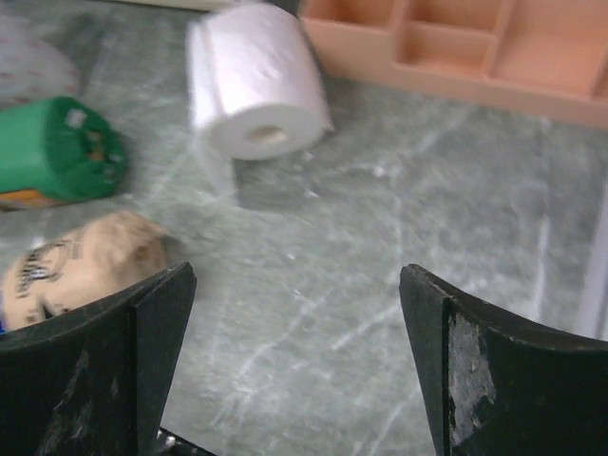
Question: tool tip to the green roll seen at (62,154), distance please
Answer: roughly 35.7 cm

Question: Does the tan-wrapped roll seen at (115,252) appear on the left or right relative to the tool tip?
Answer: left

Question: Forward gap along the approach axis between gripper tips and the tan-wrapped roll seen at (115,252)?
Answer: roughly 11.0 cm

